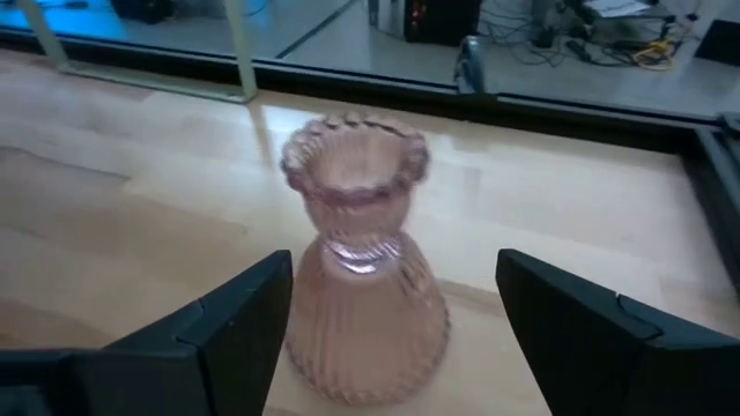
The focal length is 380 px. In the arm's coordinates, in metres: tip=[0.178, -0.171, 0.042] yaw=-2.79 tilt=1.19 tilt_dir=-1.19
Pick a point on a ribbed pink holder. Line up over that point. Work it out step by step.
Ribbed pink holder: at (368, 325)
Going straight down, the gripper lands at: (404, 332)
Offset right in the image ≈ -0.012 m
Offset up in the image ≈ 0.001 m
Image right, in the arm's axes = (cos(yaw), sin(yaw)) = (cos(-2.79), sin(-2.79)) = (-0.939, -0.344)
Image up, in the arm's axes = (-sin(yaw), cos(yaw)) = (0.344, -0.939)
Move = offset right × image right + offset up × image up = -0.012 × (-0.939, -0.344) + 0.001 × (0.344, -0.939) = (0.012, 0.003) m
Goal = tip + move = (0.178, -0.171) + (0.012, 0.003) = (0.190, -0.168) m
Distance to move = √(0.012² + 0.003²) = 0.012 m
Lined up to begin with (within 0.02 m)? 0.012 < 0.02, so yes
